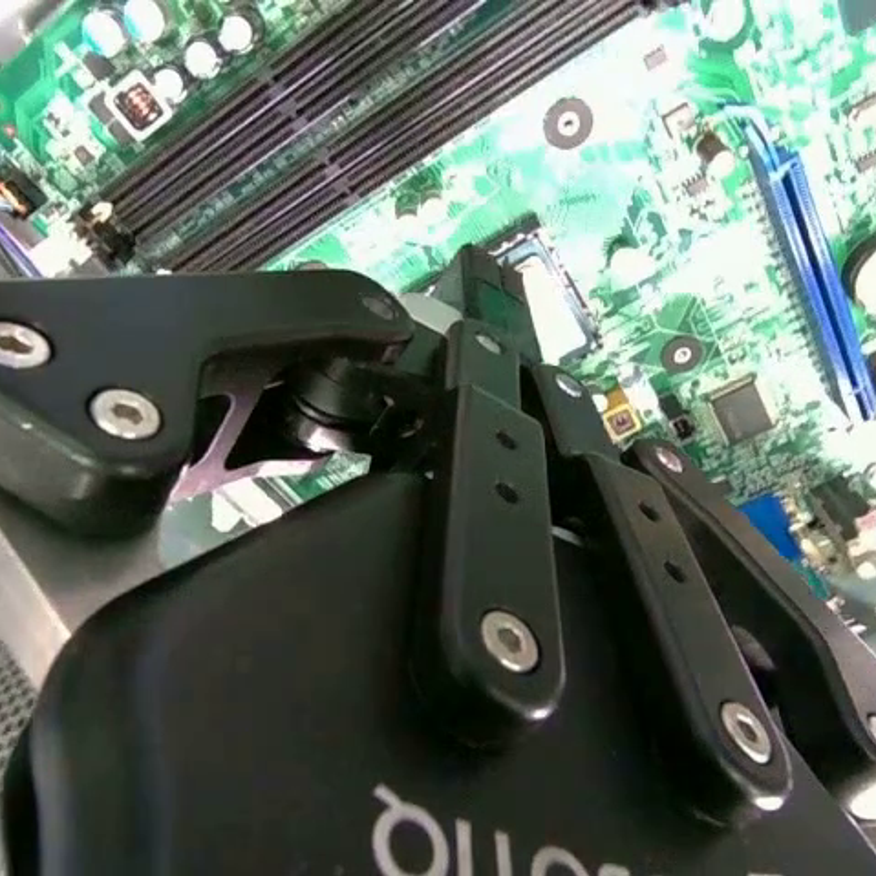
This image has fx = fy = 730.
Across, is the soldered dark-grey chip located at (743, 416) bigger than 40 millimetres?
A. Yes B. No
B

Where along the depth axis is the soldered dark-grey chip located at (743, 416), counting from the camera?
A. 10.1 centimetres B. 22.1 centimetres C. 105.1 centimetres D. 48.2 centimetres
B

